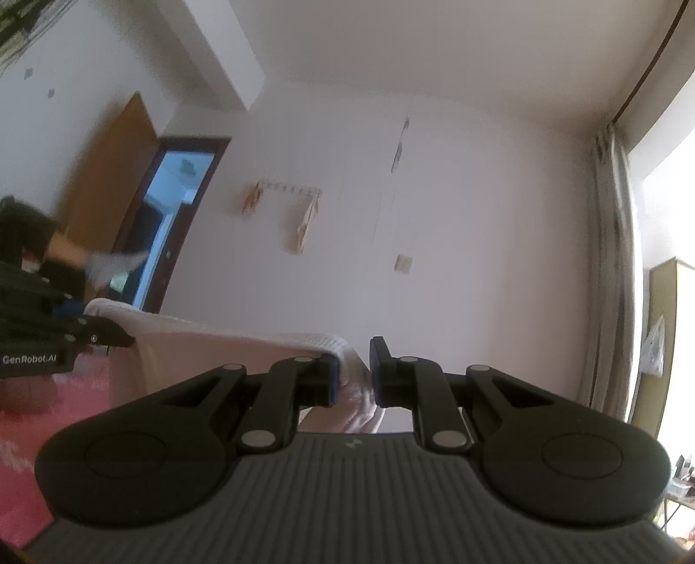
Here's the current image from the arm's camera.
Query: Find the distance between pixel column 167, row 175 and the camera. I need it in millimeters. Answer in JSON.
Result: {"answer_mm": 2336}
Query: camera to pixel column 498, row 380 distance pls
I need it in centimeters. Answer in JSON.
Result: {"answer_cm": 8.1}
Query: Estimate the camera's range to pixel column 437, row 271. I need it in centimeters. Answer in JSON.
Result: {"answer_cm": 172.0}
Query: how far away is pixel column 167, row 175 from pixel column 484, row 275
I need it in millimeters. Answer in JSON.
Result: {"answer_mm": 2530}
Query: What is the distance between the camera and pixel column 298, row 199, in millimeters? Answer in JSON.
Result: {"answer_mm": 1990}
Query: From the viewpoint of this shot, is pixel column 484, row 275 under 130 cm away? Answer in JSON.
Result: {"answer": false}
